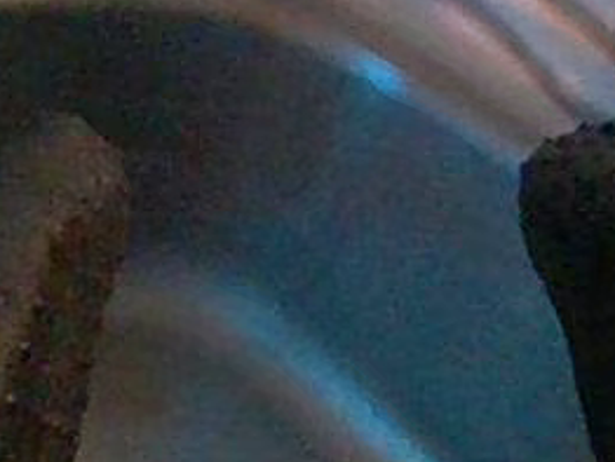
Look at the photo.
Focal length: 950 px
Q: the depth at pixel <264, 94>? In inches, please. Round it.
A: 17 inches
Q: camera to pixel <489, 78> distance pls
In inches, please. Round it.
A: 18 inches
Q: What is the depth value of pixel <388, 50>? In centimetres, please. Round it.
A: 45 centimetres
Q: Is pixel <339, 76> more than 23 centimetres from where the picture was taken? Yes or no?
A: yes
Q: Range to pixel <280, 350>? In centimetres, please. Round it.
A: 48 centimetres
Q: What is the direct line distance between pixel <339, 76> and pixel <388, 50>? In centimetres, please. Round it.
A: 3 centimetres
